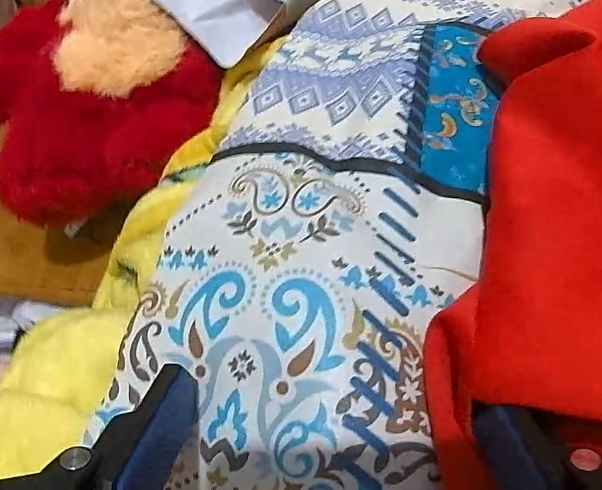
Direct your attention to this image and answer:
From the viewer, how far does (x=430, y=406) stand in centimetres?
10.8

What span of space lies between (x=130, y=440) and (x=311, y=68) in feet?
0.64

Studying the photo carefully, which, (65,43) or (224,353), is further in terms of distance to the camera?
(65,43)

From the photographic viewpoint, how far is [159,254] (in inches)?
5.97

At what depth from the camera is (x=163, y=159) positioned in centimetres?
27.0

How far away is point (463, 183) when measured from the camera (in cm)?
16.1

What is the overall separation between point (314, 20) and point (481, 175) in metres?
0.16

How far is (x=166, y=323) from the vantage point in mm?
132

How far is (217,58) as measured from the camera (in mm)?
291

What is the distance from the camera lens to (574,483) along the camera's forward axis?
0.197 feet

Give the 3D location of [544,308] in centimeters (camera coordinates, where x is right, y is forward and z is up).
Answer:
(6.7, 10.5, -1.7)

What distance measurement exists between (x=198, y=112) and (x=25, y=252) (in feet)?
0.64

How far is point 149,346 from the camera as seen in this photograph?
129 mm

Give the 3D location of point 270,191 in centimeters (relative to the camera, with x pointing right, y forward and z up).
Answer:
(-1.0, 14.9, 1.9)

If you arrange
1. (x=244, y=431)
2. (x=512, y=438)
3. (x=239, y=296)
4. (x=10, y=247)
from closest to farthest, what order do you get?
(x=512, y=438)
(x=244, y=431)
(x=239, y=296)
(x=10, y=247)

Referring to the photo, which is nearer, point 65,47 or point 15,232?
point 65,47

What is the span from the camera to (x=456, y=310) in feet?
0.40

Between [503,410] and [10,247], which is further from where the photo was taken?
[10,247]

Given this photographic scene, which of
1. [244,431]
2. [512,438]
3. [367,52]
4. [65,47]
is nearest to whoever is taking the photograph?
[512,438]

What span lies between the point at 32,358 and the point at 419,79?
20.8 centimetres

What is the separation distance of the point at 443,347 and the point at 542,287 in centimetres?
3.4

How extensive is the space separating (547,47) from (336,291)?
0.14m

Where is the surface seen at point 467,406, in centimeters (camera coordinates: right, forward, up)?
(4.3, 10.2, -4.2)
